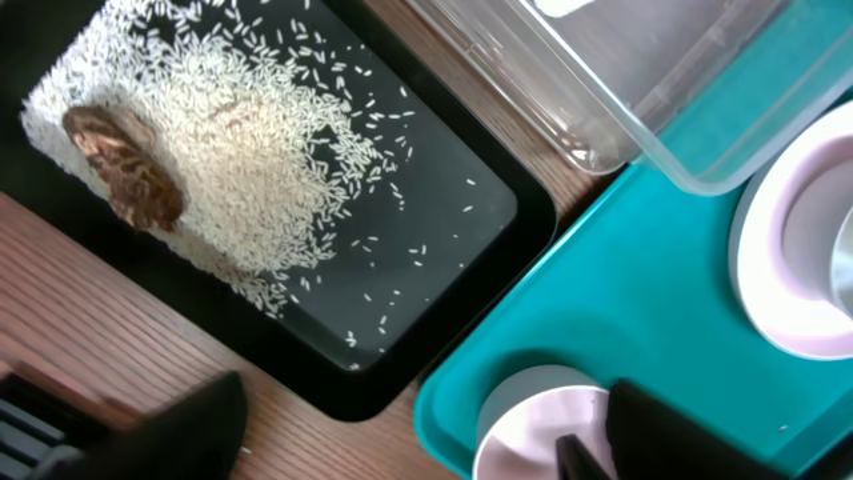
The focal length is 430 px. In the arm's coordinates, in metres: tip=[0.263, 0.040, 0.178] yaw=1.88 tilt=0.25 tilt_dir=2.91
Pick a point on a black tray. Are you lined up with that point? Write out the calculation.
Black tray: pixel (484, 242)
Spot straight below the gripper: (388, 223)
Error right in the image ≈ 0.062 m
Error up in the image ≈ -0.013 m
Image right, in the arm's axes = (cos(yaw), sin(yaw)) = (cos(1.88), sin(1.88)) = (-0.304, 0.953)
Image up, in the arm's axes = (-sin(yaw), cos(yaw)) = (-0.953, -0.304)
Move = error right × image right + error up × image up = 0.062 × (-0.304, 0.953) + (-0.013) × (-0.953, -0.304) = (-0.006, 0.063) m
Goal = tip + move = (0.263, 0.040) + (-0.006, 0.063) = (0.257, 0.103) m
Length of the move = √((-0.006)² + 0.063²) = 0.063 m
Lined up (within 0.02 m)? 0.063 ≥ 0.02, so no
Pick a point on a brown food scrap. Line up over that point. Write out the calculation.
Brown food scrap: pixel (147, 202)
Spot straight below the gripper: (388, 223)
Error right in the image ≈ -0.131 m
Error up in the image ≈ 0.018 m
Image right, in the arm's axes = (cos(yaw), sin(yaw)) = (cos(1.88), sin(1.88)) = (-0.304, 0.953)
Image up, in the arm's axes = (-sin(yaw), cos(yaw)) = (-0.953, -0.304)
Move = error right × image right + error up × image up = -0.131 × (-0.304, 0.953) + 0.018 × (-0.953, -0.304) = (0.023, -0.130) m
Goal = tip + move = (0.263, 0.040) + (0.023, -0.130) = (0.286, -0.090) m
Length of the move = √(0.023² + (-0.130)²) = 0.132 m
Lined up before the move (within 0.02 m)? 0.132 ≥ 0.02, so no
